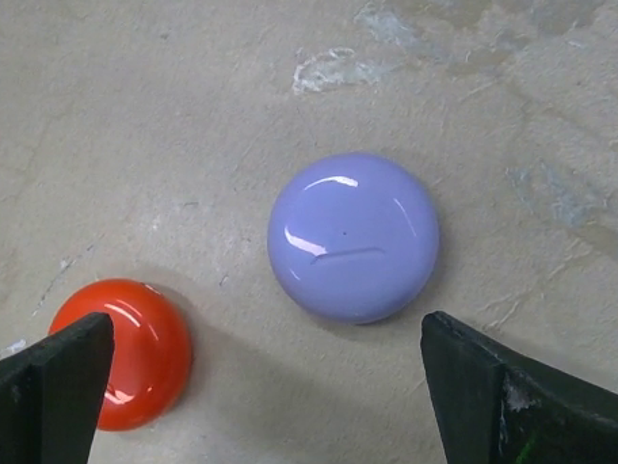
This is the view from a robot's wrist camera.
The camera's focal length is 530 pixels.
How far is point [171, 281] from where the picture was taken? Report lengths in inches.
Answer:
7.1
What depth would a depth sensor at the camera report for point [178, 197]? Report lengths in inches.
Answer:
7.2
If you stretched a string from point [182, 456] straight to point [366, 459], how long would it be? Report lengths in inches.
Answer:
2.4
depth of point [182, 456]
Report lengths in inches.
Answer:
6.8
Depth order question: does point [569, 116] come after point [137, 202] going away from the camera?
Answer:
No
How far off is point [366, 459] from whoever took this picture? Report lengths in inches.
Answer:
6.3
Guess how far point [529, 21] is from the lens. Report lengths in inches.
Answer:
6.6
